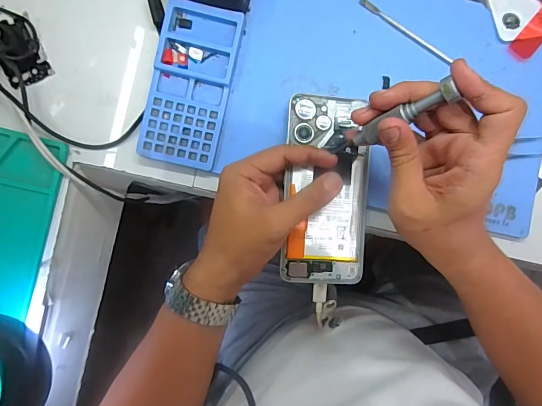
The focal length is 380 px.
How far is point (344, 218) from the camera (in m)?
0.34
